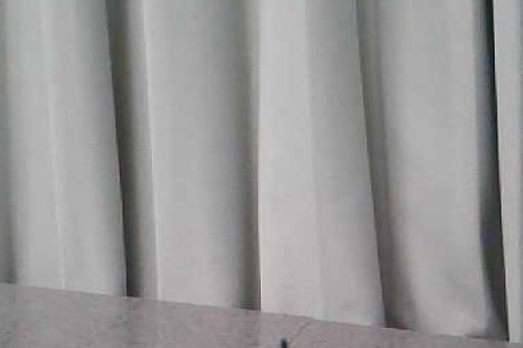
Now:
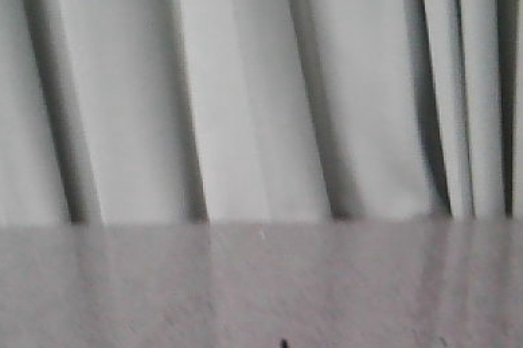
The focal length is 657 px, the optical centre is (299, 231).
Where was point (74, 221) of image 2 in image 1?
[129, 295]
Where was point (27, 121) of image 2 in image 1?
[101, 192]
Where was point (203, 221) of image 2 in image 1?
[254, 310]
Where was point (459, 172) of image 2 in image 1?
[518, 293]
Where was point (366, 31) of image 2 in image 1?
[437, 144]
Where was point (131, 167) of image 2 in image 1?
[191, 247]
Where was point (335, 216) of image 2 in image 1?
[388, 325]
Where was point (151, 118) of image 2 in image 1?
[217, 203]
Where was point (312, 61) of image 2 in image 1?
[381, 166]
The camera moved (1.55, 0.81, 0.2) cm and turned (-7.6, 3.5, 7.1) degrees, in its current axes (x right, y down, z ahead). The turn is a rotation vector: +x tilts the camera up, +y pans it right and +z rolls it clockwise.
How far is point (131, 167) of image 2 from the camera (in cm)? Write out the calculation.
In image 1: (191, 247)
Lens distortion: small
Without the rotation = (191, 247) rotated by (7.6, -3.5, -7.1) degrees = (146, 175)
Shift in x = 146 - 131 = 15 px
Pixels from centre = 146 - 299 = -153 px
Depth = (focal length * move right - pixels from centre * move ahead) / shift = (657 * 1.55 - (-153) * 0.2) / 15 = (1018.35 - (-30.6)) / 15 = 1048.95 / 15 = 69.9 cm
